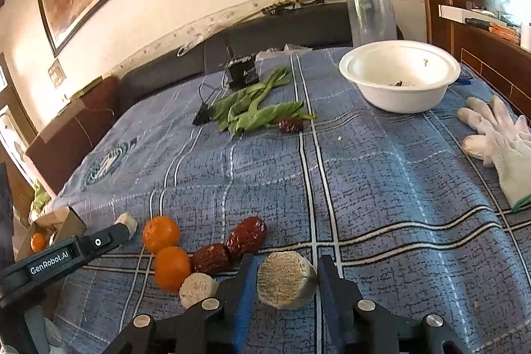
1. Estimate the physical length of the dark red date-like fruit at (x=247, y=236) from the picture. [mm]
33 mm
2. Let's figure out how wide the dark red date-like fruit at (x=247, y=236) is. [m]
0.021 m
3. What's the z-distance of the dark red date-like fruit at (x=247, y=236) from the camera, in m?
0.152 m
